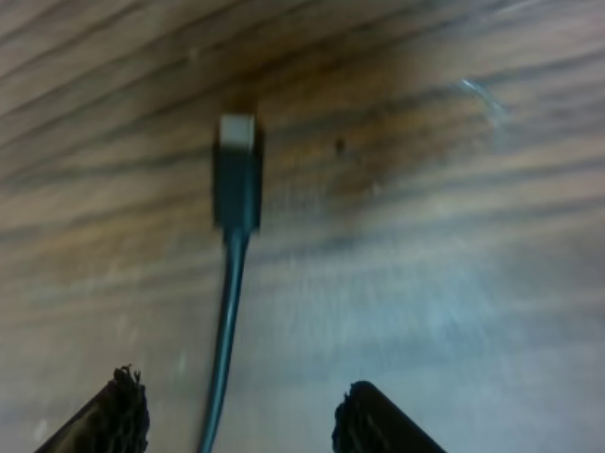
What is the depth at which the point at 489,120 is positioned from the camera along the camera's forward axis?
0.355ft

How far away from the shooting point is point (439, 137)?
4.33 inches

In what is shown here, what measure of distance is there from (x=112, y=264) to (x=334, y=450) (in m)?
0.090

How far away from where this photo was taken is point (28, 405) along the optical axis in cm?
15.2

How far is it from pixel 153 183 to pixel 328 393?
0.079 m

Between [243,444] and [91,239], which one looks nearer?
[91,239]

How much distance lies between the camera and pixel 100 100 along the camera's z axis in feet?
0.358

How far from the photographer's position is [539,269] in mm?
122

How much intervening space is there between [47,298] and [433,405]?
0.117 m

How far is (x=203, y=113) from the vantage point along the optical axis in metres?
0.110

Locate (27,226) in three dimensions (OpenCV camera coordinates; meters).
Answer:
(-0.076, 0.000, 0.124)

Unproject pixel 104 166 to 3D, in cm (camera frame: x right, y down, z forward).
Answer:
(-5.0, -1.5, 11.6)

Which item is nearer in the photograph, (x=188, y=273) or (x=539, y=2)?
(x=539, y=2)

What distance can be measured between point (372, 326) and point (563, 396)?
0.057 metres

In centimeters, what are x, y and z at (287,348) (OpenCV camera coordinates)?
(-0.5, 3.5, 13.6)

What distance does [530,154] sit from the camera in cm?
11.1

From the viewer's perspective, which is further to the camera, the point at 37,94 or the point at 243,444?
the point at 243,444

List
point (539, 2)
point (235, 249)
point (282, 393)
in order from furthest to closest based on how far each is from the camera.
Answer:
point (282, 393), point (235, 249), point (539, 2)

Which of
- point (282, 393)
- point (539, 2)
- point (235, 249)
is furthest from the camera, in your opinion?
point (282, 393)

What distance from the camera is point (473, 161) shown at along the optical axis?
0.367ft

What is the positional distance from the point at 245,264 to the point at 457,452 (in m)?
0.088

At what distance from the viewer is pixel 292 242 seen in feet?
0.401

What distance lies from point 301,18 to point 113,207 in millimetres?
66
